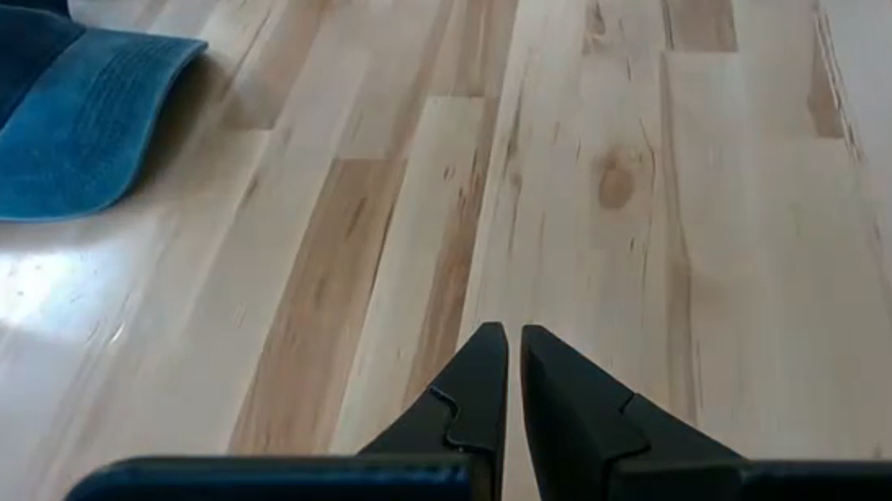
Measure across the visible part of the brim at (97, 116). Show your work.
Actual span ≈ 14.2 cm
Opposite edges: (8, 219), (168, 37)
Span in the image = √((168 - 8)² + (219 - 37)²) = 242 px
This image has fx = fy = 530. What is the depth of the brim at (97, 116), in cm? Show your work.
Distance = focal length × actual span / span in the image = 530 × 14.2 / 242 = 31.1 cm
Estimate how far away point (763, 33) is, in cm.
32.7
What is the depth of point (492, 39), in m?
0.351
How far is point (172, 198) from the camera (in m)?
0.310
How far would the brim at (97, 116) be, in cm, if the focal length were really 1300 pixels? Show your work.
Distance = focal length × actual span / span in the image = 1300 × 14.2 / 242 = 76.3 cm
